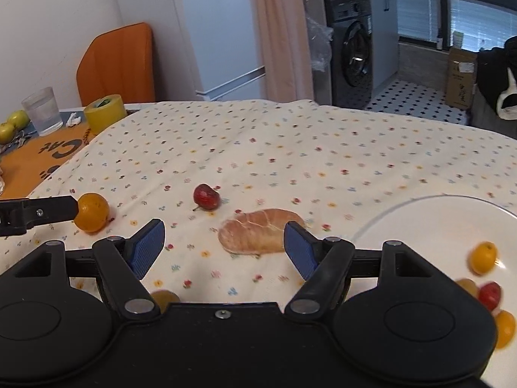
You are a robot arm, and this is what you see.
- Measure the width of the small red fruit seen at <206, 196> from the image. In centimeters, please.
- Just about 2.8 cm.
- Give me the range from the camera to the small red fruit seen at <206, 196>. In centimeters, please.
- Depth: 26.4 cm.
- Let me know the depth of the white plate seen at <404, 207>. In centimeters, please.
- Around 17.5 cm.
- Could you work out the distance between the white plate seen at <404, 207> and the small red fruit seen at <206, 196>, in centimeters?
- roughly 17.3 cm
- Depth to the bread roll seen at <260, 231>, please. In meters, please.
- I'd say 0.220 m.
